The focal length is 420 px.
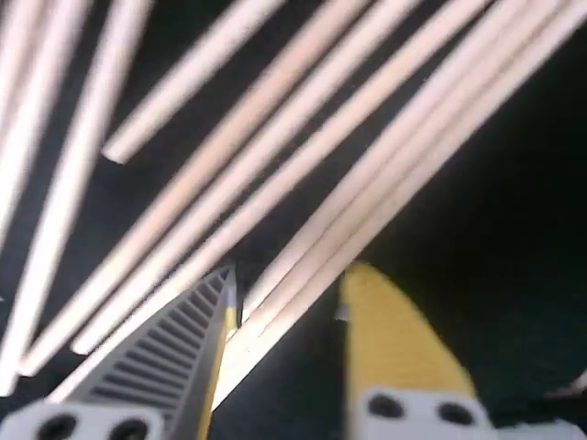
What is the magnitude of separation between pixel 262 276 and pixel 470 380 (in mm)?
82

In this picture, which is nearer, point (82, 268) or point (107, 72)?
point (107, 72)

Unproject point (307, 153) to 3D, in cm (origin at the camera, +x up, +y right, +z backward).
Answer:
(1.8, 0.7, -12.0)

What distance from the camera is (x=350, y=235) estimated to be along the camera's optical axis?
12.9 cm

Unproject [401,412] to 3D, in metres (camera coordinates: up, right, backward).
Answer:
(-0.036, 0.021, -0.076)

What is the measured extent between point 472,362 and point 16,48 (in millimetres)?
170

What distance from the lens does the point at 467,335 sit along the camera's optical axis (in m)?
0.141

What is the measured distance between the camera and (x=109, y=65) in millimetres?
114

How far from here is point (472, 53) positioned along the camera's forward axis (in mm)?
109

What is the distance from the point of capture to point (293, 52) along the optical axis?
0.364 feet

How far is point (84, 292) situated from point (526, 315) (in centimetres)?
14.6

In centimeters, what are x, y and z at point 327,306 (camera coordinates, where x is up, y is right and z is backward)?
(-3.1, 1.5, -13.9)

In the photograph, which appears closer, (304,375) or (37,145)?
(37,145)

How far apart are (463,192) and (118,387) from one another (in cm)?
10.3

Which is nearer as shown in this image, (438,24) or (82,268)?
(438,24)

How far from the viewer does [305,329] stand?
0.469 feet

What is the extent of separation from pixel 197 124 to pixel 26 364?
107mm

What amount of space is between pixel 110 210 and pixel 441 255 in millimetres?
104

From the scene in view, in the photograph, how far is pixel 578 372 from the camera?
14.4 centimetres

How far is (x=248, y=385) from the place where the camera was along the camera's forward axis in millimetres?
152

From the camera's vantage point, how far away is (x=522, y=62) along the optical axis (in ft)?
0.360
